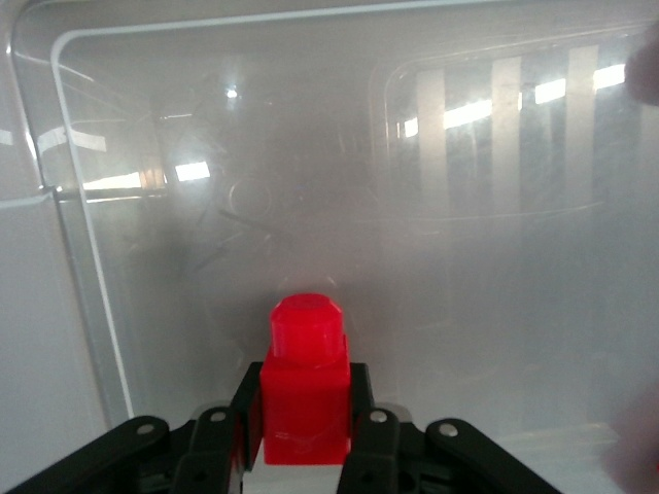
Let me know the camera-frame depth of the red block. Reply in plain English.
About 13.5 cm from the camera.
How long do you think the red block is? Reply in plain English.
That's around 5.9 cm.
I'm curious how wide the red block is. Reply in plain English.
Just about 3.0 cm.
